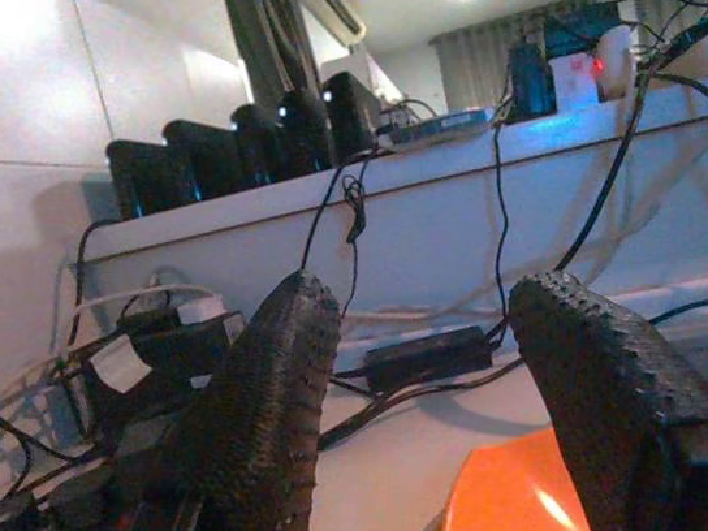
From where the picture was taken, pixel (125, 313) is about 63 cm away.
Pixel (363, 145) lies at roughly 61 cm from the camera.
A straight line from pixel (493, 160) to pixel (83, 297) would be 54 cm long.
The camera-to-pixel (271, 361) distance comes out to 7 cm.
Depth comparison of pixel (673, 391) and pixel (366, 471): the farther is pixel (366, 471).
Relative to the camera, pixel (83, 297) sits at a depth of 70 cm.
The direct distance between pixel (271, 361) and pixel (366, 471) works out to 36 cm.
